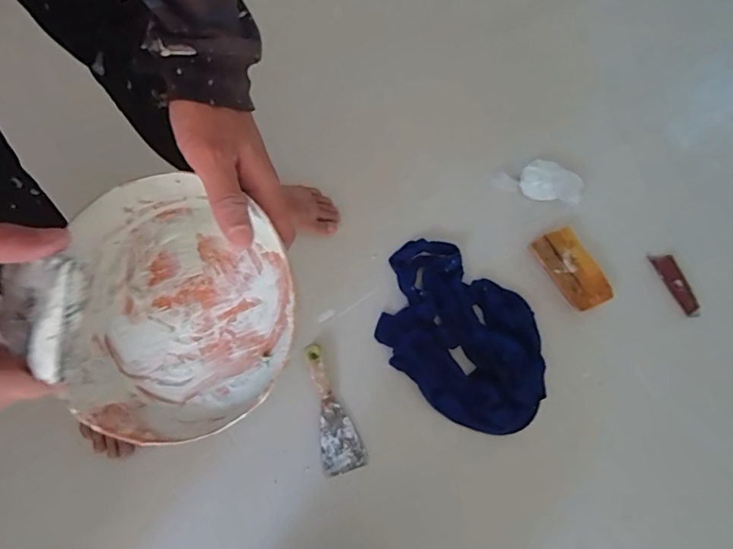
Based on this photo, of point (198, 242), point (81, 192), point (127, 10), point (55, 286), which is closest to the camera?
point (55, 286)

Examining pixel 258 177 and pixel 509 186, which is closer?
pixel 258 177

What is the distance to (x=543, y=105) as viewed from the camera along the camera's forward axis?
141.8 cm

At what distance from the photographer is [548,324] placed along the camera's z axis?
38.22 inches

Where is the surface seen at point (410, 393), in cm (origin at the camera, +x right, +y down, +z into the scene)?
(7.4, 20.3, 84.2)

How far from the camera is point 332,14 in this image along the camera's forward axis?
175.9cm

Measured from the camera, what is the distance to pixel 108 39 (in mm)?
573

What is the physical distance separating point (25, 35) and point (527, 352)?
85.4 centimetres

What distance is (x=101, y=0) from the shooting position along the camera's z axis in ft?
1.710

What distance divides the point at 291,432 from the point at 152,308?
0.482 m

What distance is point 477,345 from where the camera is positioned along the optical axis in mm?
871

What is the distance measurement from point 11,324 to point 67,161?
1.506 feet

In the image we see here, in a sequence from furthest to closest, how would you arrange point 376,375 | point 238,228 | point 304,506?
point 376,375
point 304,506
point 238,228

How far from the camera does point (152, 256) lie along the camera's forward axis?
0.384m

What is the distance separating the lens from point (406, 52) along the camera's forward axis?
161.6cm

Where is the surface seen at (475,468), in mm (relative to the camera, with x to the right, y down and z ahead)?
(169, 302, 770)

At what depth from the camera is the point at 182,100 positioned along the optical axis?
309 mm

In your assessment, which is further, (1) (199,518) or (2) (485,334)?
(2) (485,334)

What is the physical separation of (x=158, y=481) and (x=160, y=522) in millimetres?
61

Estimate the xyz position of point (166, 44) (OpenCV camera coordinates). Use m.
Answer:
(-0.121, -0.140, 0.303)

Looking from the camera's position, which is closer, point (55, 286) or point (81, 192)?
point (55, 286)

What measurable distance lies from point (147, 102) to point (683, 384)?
1.095m

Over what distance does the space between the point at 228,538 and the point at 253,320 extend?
552 mm
